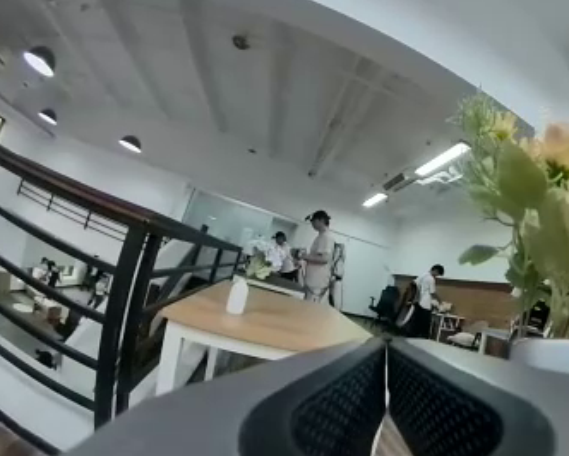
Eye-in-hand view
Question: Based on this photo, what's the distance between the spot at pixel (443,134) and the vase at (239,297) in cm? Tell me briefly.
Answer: I get 374cm.

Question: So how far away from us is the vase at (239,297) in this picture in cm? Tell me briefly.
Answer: That's 100cm.

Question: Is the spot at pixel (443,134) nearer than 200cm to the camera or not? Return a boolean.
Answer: false

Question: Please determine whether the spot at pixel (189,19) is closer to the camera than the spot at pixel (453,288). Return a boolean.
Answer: true

